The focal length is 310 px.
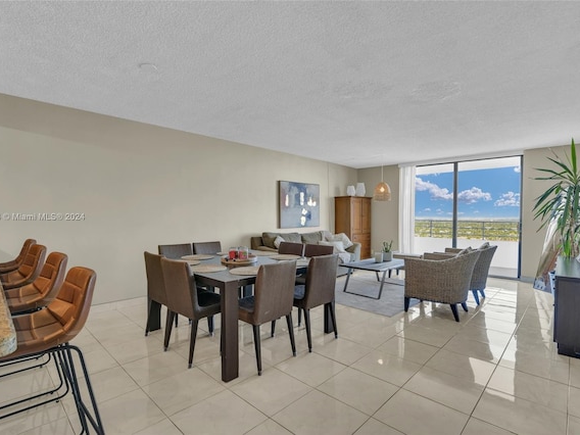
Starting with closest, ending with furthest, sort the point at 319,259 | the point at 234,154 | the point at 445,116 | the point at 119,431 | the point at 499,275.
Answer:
1. the point at 119,431
2. the point at 319,259
3. the point at 445,116
4. the point at 234,154
5. the point at 499,275

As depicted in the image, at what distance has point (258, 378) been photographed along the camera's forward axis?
2.42m

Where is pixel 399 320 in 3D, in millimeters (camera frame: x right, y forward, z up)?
(1296, 3750, -1216)

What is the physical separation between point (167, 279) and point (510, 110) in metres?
4.18

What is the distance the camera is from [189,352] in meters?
2.67

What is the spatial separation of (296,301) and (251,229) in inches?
118

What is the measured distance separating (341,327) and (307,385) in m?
1.27

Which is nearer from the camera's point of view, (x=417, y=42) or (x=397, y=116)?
(x=417, y=42)

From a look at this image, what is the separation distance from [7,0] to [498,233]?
30.2ft

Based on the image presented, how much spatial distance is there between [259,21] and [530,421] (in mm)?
3017

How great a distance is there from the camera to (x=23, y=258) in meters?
2.82

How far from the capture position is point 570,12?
195 centimetres

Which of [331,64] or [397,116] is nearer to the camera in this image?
[331,64]

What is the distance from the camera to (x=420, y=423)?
1933 mm

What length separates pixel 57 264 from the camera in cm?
209

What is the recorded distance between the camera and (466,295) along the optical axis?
12.7ft

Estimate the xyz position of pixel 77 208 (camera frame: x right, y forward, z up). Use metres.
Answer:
(-2.58, 3.71, 0.11)

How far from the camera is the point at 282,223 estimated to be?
6365 millimetres

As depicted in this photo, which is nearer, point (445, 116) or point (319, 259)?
point (319, 259)

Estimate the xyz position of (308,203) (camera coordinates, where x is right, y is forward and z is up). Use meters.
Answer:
(0.41, 7.03, 0.31)

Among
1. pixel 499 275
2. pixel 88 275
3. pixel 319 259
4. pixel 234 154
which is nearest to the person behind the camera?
pixel 88 275

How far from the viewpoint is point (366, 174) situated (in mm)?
8417

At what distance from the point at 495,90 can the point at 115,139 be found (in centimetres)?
438
